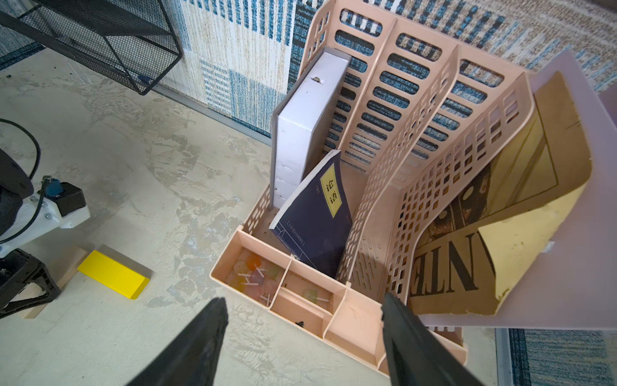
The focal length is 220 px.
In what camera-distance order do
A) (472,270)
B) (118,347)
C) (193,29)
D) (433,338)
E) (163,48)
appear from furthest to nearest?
(163,48) → (193,29) → (118,347) → (472,270) → (433,338)

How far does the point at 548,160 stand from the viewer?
0.620 ft

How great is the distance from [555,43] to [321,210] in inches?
12.44

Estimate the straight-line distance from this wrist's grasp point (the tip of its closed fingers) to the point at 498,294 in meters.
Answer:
0.171

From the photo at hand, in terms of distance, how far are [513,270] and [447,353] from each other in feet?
0.480

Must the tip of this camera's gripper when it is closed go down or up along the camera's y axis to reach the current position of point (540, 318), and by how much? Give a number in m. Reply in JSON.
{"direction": "down", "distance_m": 0.035}

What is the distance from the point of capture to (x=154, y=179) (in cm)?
41.1

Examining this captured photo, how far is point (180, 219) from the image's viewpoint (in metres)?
0.383

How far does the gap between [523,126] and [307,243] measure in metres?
0.271

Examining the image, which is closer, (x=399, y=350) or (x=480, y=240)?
(x=399, y=350)

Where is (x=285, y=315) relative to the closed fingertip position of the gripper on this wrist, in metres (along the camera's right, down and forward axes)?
(-0.030, 0.122, 0.229)

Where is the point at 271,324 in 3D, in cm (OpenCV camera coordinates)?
(-5.2, 18.9, 33.0)

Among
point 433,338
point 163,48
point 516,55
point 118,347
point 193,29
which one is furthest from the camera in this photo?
point 163,48

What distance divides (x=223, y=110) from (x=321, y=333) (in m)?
0.488

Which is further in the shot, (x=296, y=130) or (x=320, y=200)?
(x=320, y=200)

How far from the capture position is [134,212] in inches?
14.82

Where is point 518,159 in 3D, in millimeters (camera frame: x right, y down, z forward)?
(216, -31, 218)

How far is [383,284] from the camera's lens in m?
0.375

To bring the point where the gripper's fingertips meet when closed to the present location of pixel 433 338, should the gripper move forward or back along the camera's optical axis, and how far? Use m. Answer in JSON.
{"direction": "back", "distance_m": 0.024}

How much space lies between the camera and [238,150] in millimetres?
474

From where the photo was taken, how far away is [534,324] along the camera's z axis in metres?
0.160

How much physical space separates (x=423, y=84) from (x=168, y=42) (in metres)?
0.487

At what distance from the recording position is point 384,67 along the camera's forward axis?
1.032 feet

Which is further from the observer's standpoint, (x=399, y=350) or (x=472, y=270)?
(x=472, y=270)

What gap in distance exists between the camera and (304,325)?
32.2cm

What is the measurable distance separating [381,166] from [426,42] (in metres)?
0.182

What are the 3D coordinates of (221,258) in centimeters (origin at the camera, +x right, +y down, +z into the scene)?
(-10.7, 7.9, 27.6)
